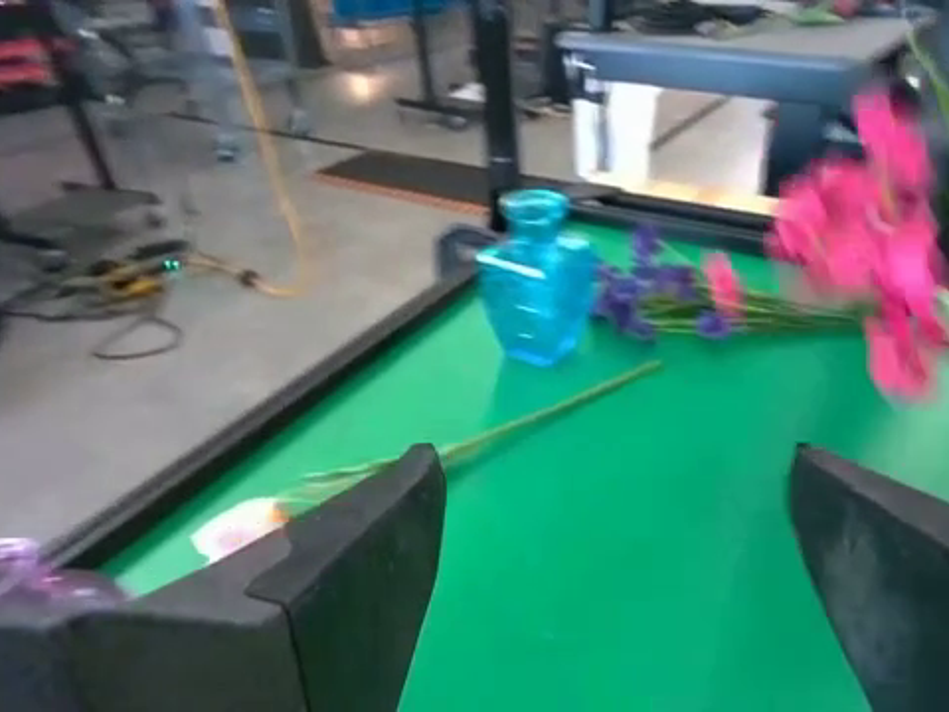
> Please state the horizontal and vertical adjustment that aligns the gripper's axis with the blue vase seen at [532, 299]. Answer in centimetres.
left by 3.4 centimetres and down by 6.1 centimetres
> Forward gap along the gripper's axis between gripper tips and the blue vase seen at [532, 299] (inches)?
about 14.0 inches
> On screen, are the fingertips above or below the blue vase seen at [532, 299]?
below
